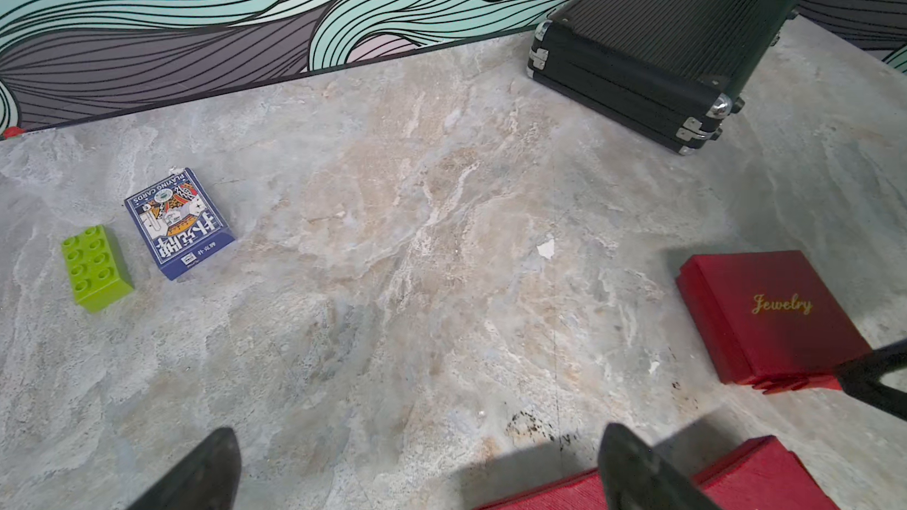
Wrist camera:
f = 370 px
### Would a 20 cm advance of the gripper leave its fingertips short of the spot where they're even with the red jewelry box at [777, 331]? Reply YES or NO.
NO

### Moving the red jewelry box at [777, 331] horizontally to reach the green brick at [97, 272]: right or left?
left

